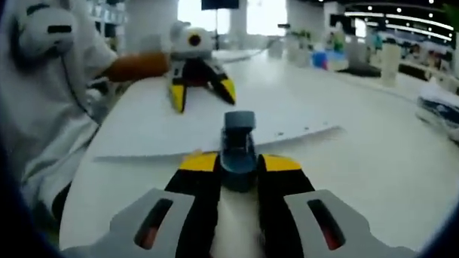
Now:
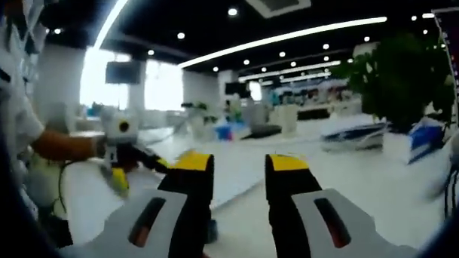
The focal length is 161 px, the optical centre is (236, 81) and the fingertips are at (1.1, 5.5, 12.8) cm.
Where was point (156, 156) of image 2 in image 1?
[224, 75]
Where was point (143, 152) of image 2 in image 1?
[212, 68]
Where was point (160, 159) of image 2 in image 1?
[226, 80]
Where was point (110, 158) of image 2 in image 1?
[174, 73]
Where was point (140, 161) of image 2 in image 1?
[209, 80]
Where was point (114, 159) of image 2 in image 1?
[178, 75]
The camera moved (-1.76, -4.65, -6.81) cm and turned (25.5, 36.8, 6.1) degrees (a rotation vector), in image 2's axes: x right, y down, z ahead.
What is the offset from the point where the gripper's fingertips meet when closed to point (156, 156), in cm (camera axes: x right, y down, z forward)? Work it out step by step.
In image 1: (224, 75)
Lens distortion: too large to triangulate
Depth by eye ≈ 26.7 cm
Right of the camera ≈ -16.1 cm
Down from the camera ≈ 15.0 cm
From the fingertips = (right, down, depth) - fingertips = (-16.1, 15.0, 26.7) - (1.1, 5.5, 12.8) = (-17.2, 9.5, 13.9) cm
Between the fingers? no
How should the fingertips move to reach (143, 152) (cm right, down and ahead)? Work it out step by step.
In image 1: (212, 68)
Lens distortion: too large to triangulate
Depth by eye ≈ 26.5 cm
Right of the camera ≈ -19.0 cm
Down from the camera ≈ 14.3 cm
From the fingertips = (right, down, depth) - fingertips = (-19.0, 14.3, 26.5) - (1.1, 5.5, 12.8) = (-20.1, 8.8, 13.7) cm
Between the fingers? no
